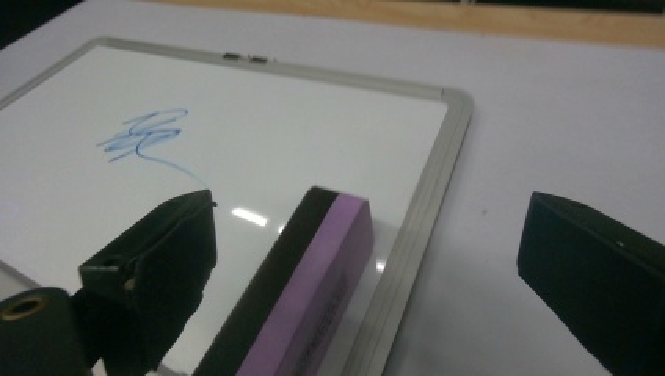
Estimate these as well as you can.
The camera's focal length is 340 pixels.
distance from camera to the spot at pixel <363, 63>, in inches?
12.6
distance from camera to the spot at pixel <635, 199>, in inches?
7.8
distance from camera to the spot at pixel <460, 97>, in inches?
10.2
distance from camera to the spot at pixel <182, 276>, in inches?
2.8
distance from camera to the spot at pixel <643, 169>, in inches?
8.2
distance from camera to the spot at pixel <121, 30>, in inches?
17.7
